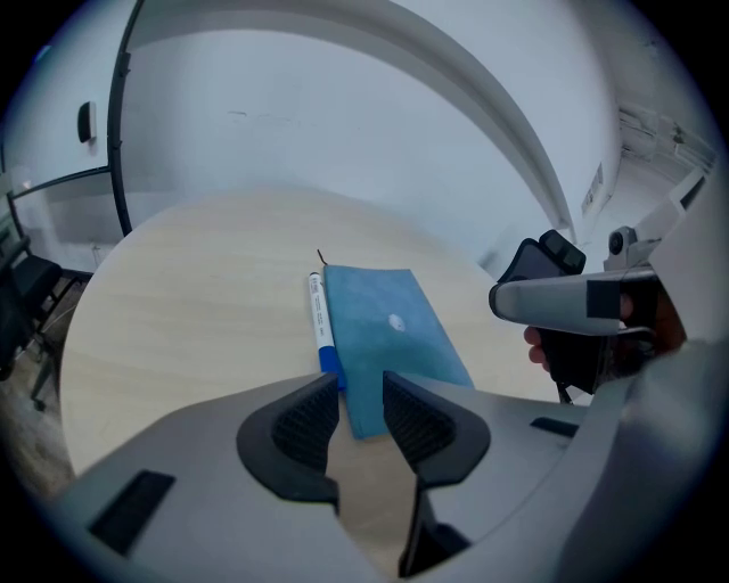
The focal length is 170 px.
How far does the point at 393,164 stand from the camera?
0.676 m

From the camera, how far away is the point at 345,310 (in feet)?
0.667

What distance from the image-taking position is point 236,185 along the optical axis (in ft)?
1.850

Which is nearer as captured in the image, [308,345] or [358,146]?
[308,345]

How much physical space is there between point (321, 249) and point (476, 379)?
0.321 m

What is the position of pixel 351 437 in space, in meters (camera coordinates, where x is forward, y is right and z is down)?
(0.115, -0.010, 0.121)

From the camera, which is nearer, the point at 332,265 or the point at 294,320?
the point at 294,320

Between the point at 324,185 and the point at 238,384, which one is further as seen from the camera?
the point at 324,185

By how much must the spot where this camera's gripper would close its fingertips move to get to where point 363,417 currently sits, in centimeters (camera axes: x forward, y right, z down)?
(1.3, -0.8, 5.2)

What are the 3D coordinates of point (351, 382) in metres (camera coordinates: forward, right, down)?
(0.143, -0.011, 0.082)

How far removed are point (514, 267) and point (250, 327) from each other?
149.9 cm

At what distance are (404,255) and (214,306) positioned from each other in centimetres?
38.4

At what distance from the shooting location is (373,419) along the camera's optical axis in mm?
123

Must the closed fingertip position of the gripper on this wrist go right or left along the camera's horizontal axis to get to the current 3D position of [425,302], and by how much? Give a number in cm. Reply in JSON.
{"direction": "right", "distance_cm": 8.9}

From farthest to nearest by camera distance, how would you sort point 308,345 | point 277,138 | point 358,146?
point 358,146
point 277,138
point 308,345

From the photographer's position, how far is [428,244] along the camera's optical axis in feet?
1.898

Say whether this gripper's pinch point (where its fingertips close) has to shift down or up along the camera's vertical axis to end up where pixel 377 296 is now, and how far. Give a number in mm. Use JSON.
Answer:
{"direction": "up", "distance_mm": 44}

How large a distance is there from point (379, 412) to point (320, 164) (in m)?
0.817

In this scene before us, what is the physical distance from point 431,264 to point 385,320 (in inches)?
11.33

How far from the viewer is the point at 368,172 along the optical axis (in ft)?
2.231

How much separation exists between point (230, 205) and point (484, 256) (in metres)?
1.626

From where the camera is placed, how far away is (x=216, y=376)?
4.33 inches

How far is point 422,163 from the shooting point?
69.3 cm

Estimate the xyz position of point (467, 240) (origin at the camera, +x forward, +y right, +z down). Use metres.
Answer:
(1.099, 0.737, -0.352)

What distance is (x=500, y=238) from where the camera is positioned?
1162mm

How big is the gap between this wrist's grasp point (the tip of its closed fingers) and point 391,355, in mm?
70

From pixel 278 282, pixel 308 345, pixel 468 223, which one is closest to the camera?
pixel 308 345
